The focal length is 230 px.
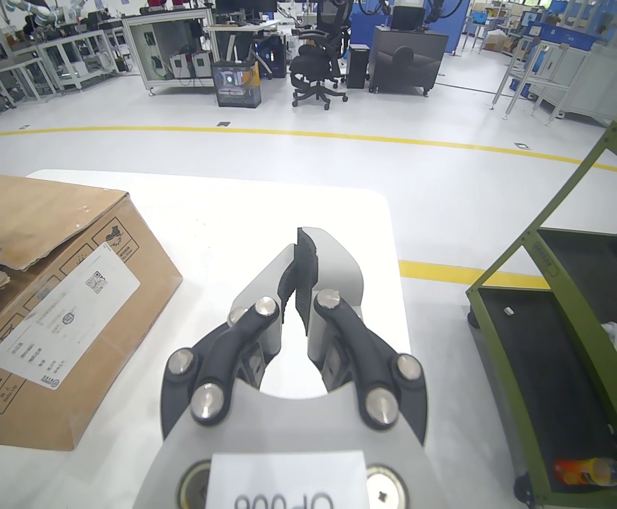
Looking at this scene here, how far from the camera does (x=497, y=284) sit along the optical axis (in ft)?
3.44

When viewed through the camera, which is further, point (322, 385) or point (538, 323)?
point (538, 323)

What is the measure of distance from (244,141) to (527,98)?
4.17m

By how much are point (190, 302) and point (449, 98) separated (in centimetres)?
385.0

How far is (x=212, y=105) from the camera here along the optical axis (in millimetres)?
2652

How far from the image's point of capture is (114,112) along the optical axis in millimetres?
2662

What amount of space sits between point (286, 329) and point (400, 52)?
3421 millimetres

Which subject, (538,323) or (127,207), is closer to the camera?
(127,207)

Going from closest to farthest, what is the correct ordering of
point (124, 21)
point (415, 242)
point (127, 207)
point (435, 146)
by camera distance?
point (127, 207) < point (415, 242) < point (435, 146) < point (124, 21)

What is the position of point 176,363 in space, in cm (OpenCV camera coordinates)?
(-3.7, 3.5, 6.8)

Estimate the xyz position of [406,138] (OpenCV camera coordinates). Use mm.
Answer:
(975, -988, 2072)

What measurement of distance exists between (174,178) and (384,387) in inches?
24.72

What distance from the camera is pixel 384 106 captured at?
2.59 m

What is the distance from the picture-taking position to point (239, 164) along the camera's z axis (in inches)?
70.45

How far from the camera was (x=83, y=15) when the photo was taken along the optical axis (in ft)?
11.32

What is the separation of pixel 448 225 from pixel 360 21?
3.42m

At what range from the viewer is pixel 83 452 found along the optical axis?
0.720 ft

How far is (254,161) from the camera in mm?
1815

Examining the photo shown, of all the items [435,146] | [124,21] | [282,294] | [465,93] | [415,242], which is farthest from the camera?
[465,93]

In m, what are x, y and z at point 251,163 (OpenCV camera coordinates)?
(-0.383, -0.641, 1.797)

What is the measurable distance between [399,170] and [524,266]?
3.243 ft

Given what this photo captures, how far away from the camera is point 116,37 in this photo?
153.03 inches

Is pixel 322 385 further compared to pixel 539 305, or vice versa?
pixel 539 305
